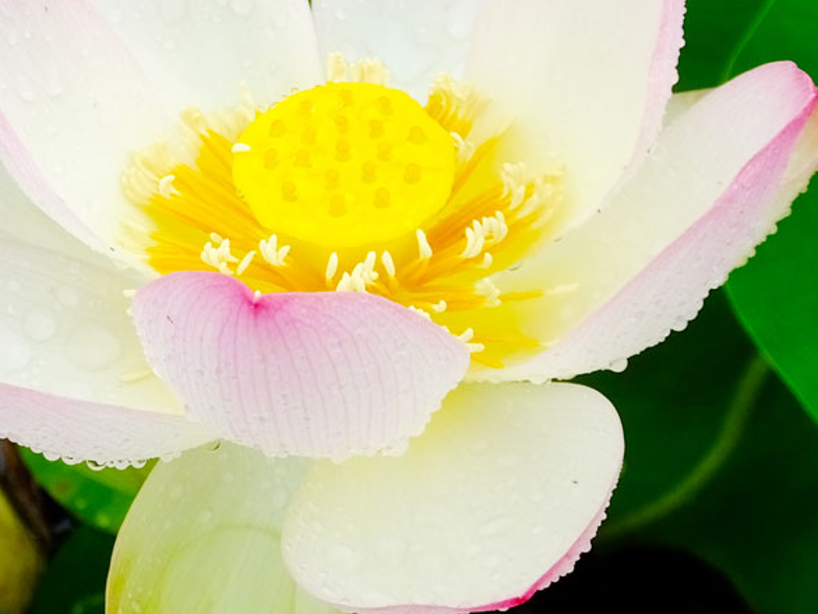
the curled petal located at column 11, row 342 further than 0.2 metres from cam Yes
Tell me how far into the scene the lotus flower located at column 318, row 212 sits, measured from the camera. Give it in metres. 0.402 metres
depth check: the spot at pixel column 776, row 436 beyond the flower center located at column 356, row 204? Yes
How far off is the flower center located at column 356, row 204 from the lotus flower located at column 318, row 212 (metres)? 0.008 metres
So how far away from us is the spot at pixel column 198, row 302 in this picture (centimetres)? 33.7 centimetres
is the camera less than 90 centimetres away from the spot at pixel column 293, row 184 Yes
